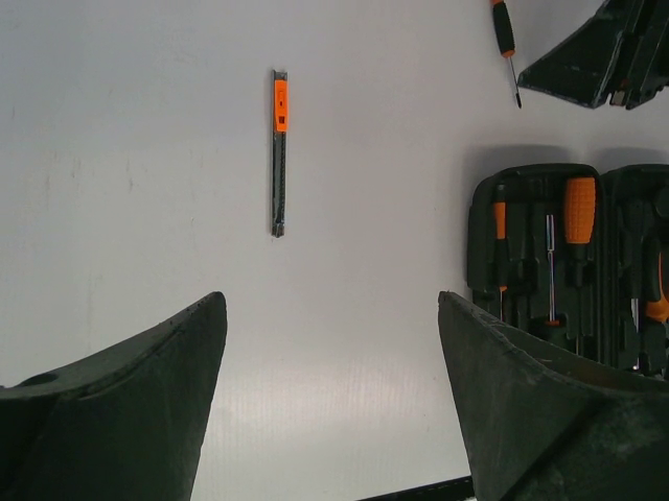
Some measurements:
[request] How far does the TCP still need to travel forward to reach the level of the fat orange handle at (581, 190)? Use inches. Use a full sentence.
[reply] The axial distance from the jaws to the fat orange handle at (581, 190) is 8.0 inches.
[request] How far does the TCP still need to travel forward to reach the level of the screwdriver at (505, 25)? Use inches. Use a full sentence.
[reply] The axial distance from the jaws to the screwdriver at (505, 25) is 12.3 inches.
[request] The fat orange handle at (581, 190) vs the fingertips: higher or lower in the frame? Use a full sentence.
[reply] The fat orange handle at (581, 190) is higher in the frame.
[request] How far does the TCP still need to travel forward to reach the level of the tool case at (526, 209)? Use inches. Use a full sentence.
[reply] The axial distance from the jaws to the tool case at (526, 209) is 7.2 inches.
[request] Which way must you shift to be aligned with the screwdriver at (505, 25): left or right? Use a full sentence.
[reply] In this image, the screwdriver at (505, 25) sits on the gripper's right.
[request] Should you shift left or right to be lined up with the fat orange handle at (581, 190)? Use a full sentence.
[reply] For alignment with the fat orange handle at (581, 190), the direction of travel is right.
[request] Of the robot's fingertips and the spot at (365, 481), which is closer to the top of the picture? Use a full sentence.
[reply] The robot's fingertips are closer to the top edge than the spot at (365, 481).
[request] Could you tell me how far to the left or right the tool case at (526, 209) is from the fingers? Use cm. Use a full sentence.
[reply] The off-center distance of the tool case at (526, 209) from the gripper centerline is 17.5 centimeters right.
